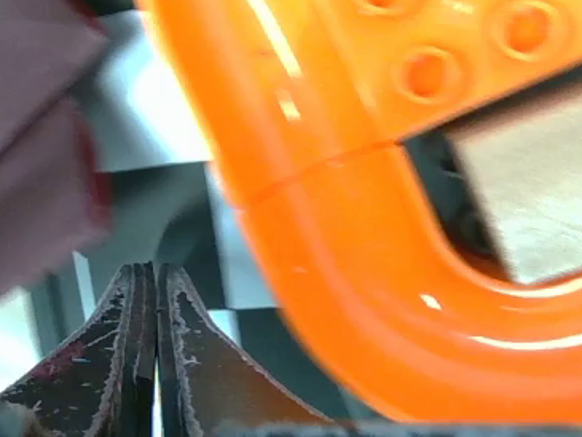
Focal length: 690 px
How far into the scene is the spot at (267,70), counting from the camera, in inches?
About 4.8 in from the camera.
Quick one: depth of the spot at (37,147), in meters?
The spot at (37,147) sits about 0.144 m away.
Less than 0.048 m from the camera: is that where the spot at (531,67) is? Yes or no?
no
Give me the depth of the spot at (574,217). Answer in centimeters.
Approximately 11.1 cm.
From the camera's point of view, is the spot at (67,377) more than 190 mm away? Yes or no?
no
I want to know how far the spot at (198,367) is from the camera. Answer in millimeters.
88 mm.
